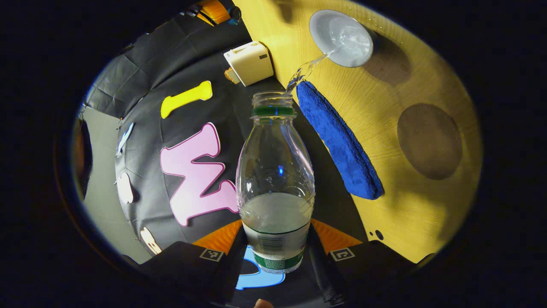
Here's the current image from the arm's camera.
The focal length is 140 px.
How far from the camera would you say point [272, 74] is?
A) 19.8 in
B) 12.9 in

A)

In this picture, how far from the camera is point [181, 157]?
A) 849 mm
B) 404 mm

B)

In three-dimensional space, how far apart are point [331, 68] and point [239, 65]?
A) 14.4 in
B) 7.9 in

A)

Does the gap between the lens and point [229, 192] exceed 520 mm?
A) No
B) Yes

A)

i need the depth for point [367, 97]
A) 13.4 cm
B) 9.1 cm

A)

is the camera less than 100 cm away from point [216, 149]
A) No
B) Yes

B)

